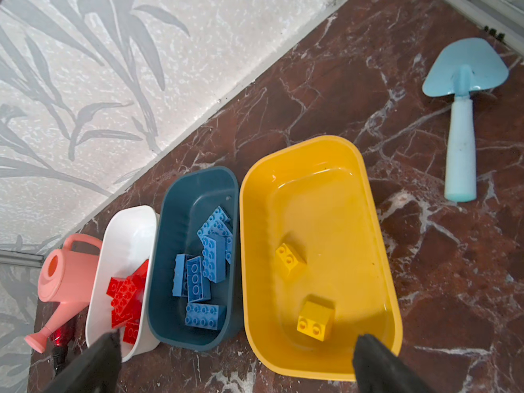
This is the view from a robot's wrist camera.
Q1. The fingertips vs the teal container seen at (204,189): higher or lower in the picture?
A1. lower

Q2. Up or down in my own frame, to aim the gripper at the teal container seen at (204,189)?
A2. down

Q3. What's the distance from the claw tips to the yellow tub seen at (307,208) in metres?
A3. 0.307 m

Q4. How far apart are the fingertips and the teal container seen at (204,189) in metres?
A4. 0.404 m

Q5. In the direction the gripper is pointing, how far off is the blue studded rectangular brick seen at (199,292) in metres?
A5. 0.251 m

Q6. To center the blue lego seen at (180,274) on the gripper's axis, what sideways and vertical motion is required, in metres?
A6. 0.083 m left, 0.226 m down

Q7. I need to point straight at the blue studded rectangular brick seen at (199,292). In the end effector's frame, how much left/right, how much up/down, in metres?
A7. 0.050 m left, 0.235 m down

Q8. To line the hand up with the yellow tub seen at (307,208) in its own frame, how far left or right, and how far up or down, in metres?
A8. 0.110 m right, 0.102 m down

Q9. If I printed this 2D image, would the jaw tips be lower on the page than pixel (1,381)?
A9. no

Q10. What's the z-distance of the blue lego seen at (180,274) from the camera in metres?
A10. 0.445 m

